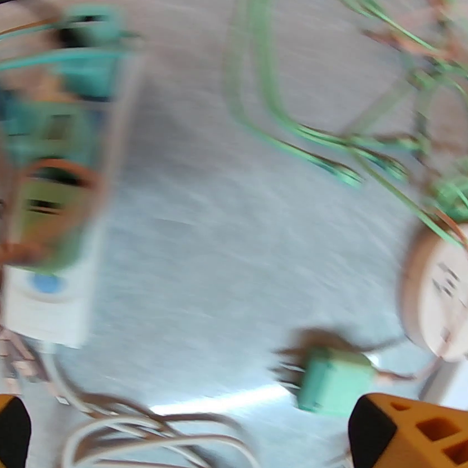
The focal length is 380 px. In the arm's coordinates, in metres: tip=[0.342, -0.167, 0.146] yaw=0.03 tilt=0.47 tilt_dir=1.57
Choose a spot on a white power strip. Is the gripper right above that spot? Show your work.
White power strip: pixel (48, 294)
Where the gripper would land: (155, 302)
Offset right in the image ≈ -0.062 m
Offset up in the image ≈ 0.009 m
Image right, in the arm's axes = (cos(yaw), sin(yaw)) = (cos(0.03), sin(0.03)) = (1.000, 0.030)
Image up, in the arm's axes = (-sin(yaw), cos(yaw)) = (-0.030, 1.000)
Move = offset right × image right + offset up × image up = -0.062 × (1.000, 0.030) + 0.009 × (-0.030, 1.000) = (-0.062, 0.007) m
New position = tip + move = (0.342, -0.167) + (-0.062, 0.007) = (0.280, -0.160) m
Length of the move = √((-0.062)² + 0.007²) = 0.062 m
Lined up (within 0.02 m)? 0.062 ≥ 0.02, so no
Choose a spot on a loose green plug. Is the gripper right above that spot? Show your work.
Loose green plug: pixel (335, 380)
Where the gripper would land: (155, 302)
Offset right in the image ≈ 0.110 m
Offset up in the image ≈ -0.049 m
Image right, in the arm's axes = (cos(yaw), sin(yaw)) = (cos(0.03), sin(0.03)) = (1.000, 0.030)
Image up, in the arm's axes = (-sin(yaw), cos(yaw)) = (-0.030, 1.000)
Move = offset right × image right + offset up × image up = 0.110 × (1.000, 0.030) + (-0.049) × (-0.030, 1.000) = (0.111, -0.046) m
New position = tip + move = (0.342, -0.167) + (0.111, -0.046) = (0.453, -0.213) m
Length of the move = √(0.111² + (-0.046)²) = 0.120 m
Lined up (within 0.02 m)? 0.120 ≥ 0.02, so no
